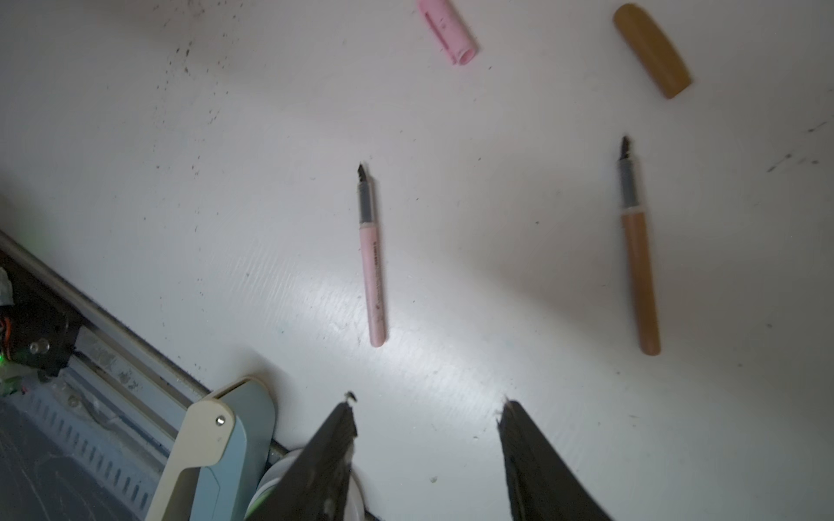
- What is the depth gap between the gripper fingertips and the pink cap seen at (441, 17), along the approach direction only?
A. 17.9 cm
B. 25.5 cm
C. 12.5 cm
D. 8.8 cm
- A
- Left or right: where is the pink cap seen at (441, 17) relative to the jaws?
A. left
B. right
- B
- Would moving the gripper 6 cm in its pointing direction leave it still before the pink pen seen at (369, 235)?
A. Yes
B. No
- A
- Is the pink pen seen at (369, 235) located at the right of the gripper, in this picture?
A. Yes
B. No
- B
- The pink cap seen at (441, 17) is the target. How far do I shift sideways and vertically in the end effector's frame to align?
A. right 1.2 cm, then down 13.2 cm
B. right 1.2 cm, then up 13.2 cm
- B
